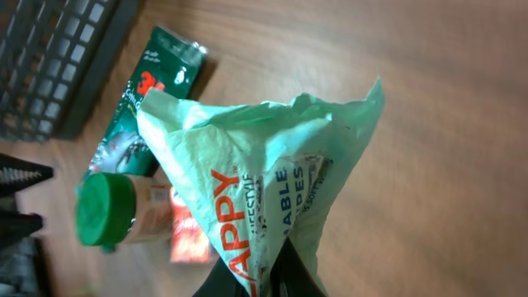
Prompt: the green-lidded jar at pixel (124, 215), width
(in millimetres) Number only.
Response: 59

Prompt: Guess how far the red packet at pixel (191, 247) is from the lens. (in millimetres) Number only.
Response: 234

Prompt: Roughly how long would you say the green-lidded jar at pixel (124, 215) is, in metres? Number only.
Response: 0.085

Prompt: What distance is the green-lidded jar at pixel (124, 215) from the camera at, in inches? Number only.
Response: 9.0

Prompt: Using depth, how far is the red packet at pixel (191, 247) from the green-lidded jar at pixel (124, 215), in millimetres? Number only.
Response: 64

